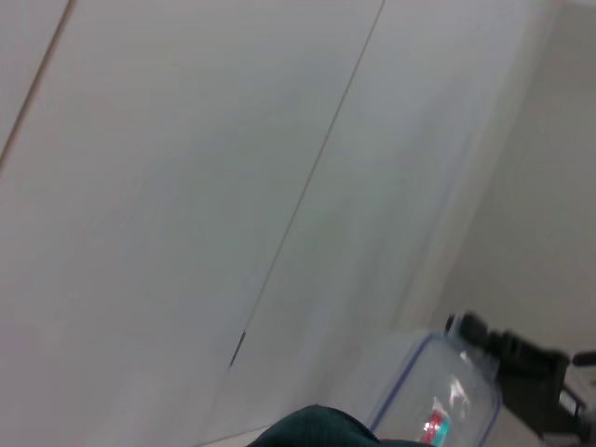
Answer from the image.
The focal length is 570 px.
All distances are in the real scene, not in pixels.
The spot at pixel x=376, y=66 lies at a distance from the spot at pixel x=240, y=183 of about 0.28 meters.
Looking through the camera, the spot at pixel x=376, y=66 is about 0.71 meters away.
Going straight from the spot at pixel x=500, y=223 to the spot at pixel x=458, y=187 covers 0.35 meters.
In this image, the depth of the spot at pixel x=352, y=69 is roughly 0.66 meters.
